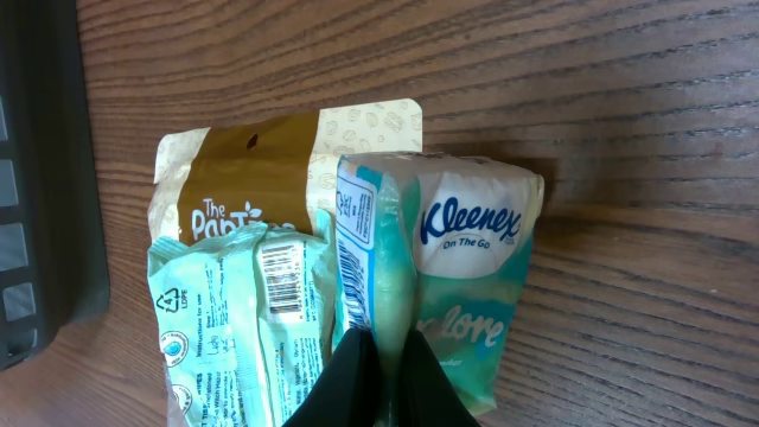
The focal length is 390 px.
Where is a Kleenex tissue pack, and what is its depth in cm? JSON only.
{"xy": [439, 211], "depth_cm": 7.9}
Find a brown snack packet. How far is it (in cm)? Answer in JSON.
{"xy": [252, 172], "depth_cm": 16.0}
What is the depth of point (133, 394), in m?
0.287
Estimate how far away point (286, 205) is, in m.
0.153
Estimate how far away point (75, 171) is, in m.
0.246
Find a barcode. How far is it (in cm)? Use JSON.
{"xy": [280, 259], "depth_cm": 13.8}
